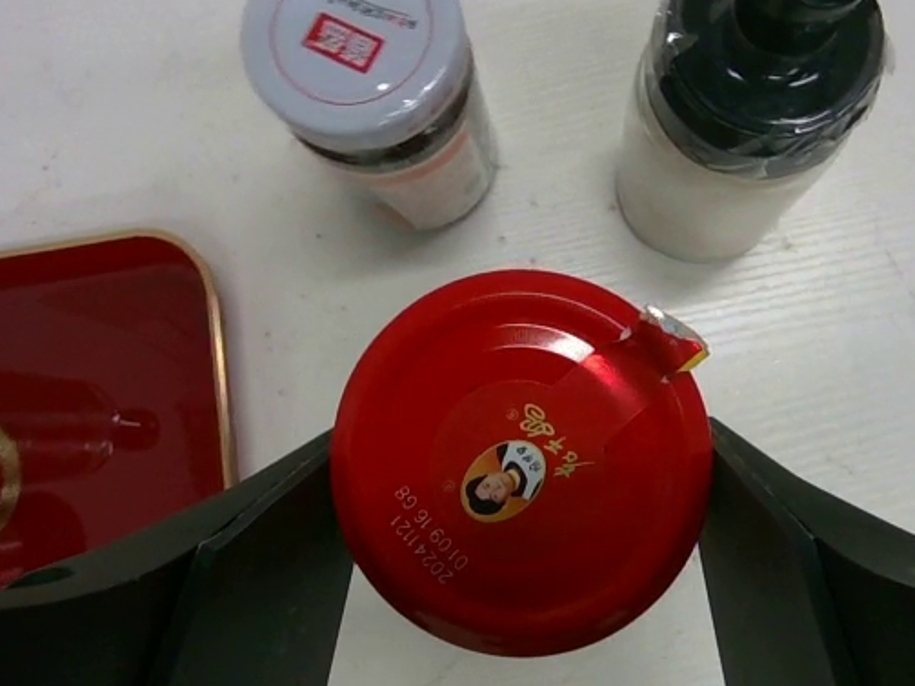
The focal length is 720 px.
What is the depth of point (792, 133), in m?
0.172
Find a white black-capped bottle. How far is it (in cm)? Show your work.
Pixel: (746, 102)
Opposite edges: (647, 42), (867, 111)
Span in the image = √((867 − 647)² + (111 − 42)²) = 231 px
Real span ≈ 5.7 cm
Depth = focal length × real span ÷ span in the image = 720 × 5.7 ÷ 231 = 17.8 cm
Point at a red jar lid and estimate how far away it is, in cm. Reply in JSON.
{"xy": [519, 457], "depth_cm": 11.7}
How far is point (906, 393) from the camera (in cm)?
27.0
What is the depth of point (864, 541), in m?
0.083
